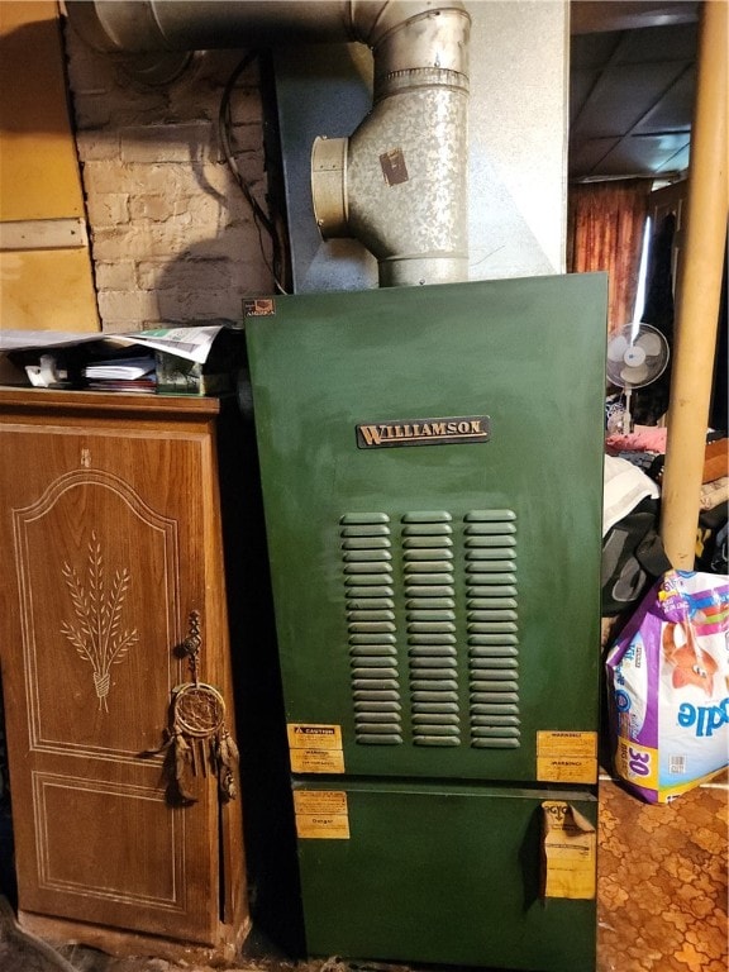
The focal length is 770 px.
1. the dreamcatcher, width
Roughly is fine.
In reality, the dreamcatcher is 0.1 meters wide.
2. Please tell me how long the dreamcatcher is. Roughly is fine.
The overall length of the dreamcatcher works out to 0.3 meters.
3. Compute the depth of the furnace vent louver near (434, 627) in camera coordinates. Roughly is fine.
The furnace vent louver near (434, 627) appears at a camera distance of 1.3 meters.
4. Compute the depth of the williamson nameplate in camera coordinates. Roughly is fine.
The williamson nameplate has a depth from the camera of 1.2 meters.
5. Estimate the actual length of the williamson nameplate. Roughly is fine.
The true length of the williamson nameplate, not its pixel size, is 0.2 meters.
